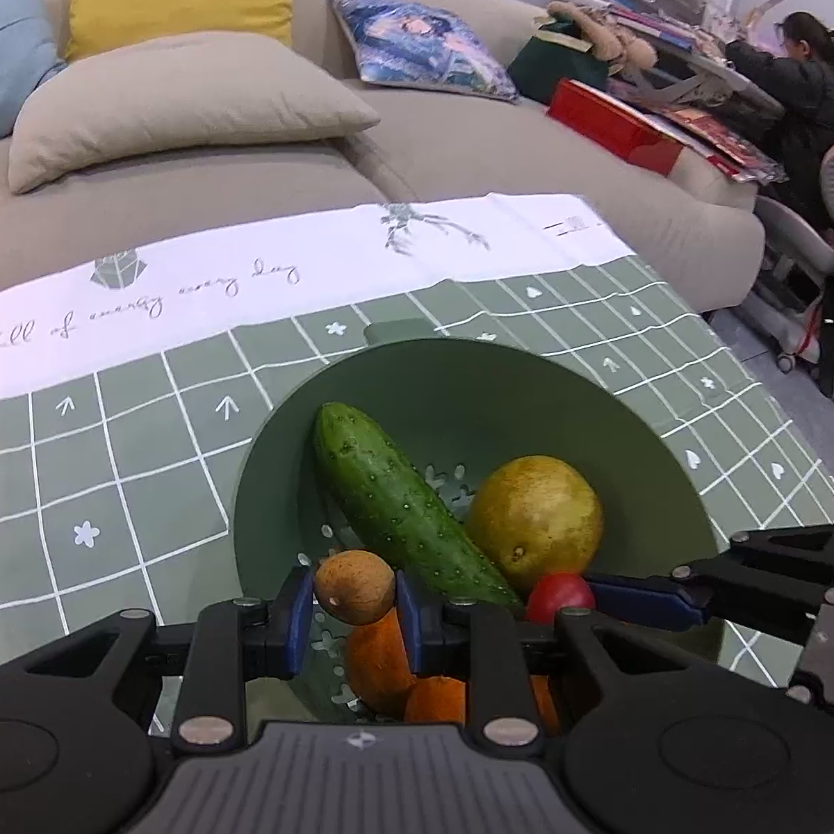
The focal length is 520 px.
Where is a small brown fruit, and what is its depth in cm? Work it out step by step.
Position in the image: (356, 583)
Endpoints: (354, 550), (354, 625)
Size in pixels = 625 - 550 = 75 px
True size: about 2.2 cm
Distance = focal length * true size / size in pixels = 520 * 2.2 / 75 = 15.3 cm
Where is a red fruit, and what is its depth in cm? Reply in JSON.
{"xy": [560, 589], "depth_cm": 17.5}
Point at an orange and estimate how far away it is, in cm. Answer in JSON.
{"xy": [379, 677], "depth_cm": 17.9}
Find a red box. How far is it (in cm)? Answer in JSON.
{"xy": [614, 125], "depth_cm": 73.3}
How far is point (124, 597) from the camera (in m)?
0.22
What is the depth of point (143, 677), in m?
0.08
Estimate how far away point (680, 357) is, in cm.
39.1
